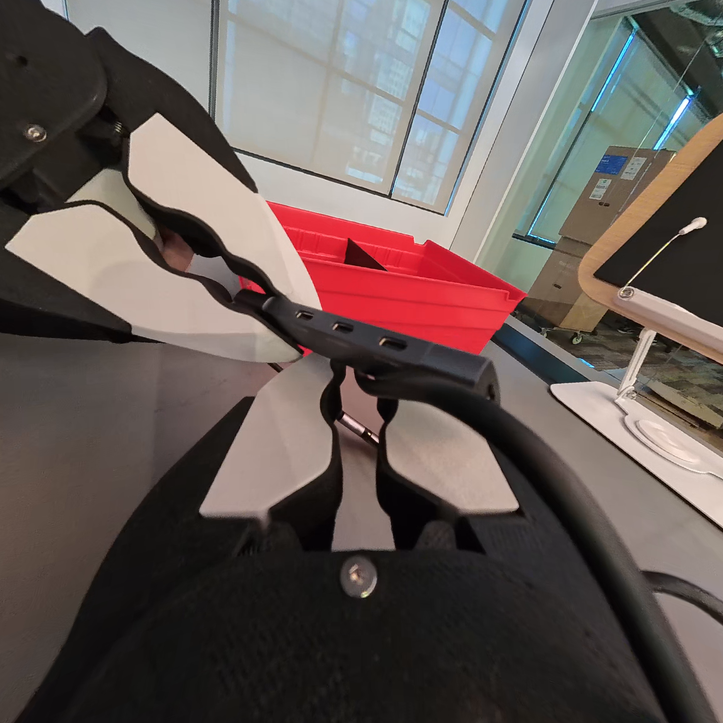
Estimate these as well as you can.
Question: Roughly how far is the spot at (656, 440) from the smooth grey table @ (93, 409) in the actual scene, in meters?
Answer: The distance is about 0.525 m.

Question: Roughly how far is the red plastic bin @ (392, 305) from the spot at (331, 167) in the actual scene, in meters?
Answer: The distance is about 2.849 m.

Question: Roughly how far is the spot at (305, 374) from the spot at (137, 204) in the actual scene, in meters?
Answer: The distance is about 0.097 m.

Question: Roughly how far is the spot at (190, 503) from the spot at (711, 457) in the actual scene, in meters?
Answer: The distance is about 0.553 m.

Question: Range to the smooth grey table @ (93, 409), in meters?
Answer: The smooth grey table @ (93, 409) sits about 0.196 m away.

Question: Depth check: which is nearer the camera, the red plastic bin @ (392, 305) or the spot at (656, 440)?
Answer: Should be the red plastic bin @ (392, 305).

